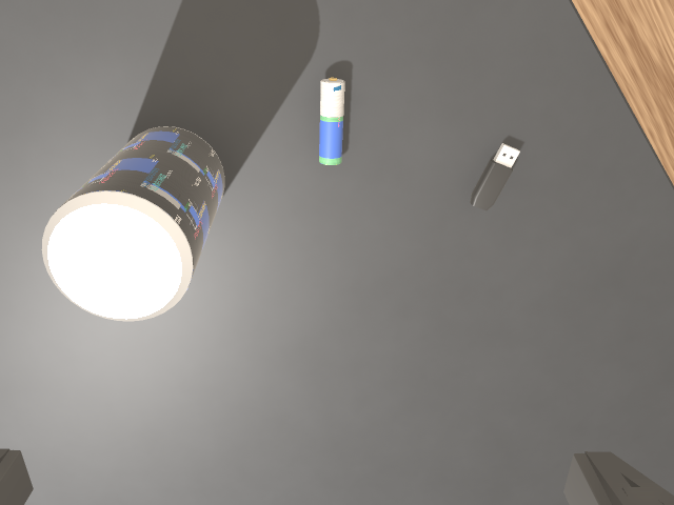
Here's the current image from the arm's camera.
Pixel (419, 243) is more remote from the camera than the can @ (137, 226) by 14.7 centimetres.
The distance between the lens and pixel (181, 271) is 25.0 centimetres.
Measured in 3D, the distance from the battery @ (331, 121) to the can @ (137, 226) is 14.1 centimetres.
The distance from the camera to pixel (544, 427) minus the distance to pixel (53, 17) comes out to 16.0 centimetres.
From the camera's viewpoint, the farther of pixel (249, 312) and pixel (329, 2) is pixel (249, 312).
Along the camera's viewing axis, the battery @ (331, 121) is 33.1 centimetres out.
The picture puts the plug @ (494, 178) at a depth of 35.8 centimetres.
Pixel (25, 59) lies at roughly 32.0 centimetres from the camera.
